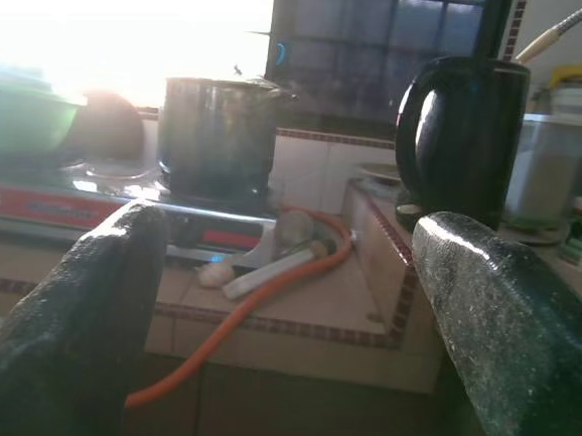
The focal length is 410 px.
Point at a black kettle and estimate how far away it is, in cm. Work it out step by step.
Position in the image: (462, 106)
Opposite edges: (397, 134), (514, 154)
Size in pixels = sqrt((514 - 397)^2 + (154 - 134)^2) = 119 px
Actual size ≈ 16.8 cm
Depth = focal length * actual size / size in pixels = 410 * 16.8 / 119 = 57.9 cm
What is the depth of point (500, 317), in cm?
6.8
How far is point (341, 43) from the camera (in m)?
1.066
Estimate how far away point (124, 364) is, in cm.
7.3
